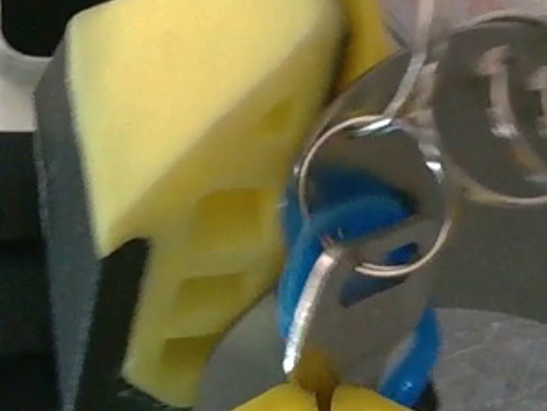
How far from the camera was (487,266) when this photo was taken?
0.09m

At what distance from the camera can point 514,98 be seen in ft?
0.26

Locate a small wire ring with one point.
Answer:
(371, 129)

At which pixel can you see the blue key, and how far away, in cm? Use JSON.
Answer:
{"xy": [360, 217], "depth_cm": 8.4}

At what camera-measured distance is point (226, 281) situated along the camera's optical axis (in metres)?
0.09

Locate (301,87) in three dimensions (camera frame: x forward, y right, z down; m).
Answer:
(0.077, 0.003, -0.013)

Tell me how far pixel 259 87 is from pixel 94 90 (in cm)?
2.3

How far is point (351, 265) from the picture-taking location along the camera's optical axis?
0.275ft

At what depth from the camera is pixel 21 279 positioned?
0.429 feet

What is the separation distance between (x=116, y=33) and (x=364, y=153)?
0.03 m

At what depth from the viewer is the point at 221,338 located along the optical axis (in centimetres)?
10.0

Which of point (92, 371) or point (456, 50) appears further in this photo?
point (92, 371)

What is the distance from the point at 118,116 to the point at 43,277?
0.188 ft

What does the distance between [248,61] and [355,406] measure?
0.04m

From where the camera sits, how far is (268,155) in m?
0.08

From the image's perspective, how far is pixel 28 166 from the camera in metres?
0.14

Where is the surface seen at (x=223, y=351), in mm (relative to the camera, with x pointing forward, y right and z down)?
(102, -7, 20)
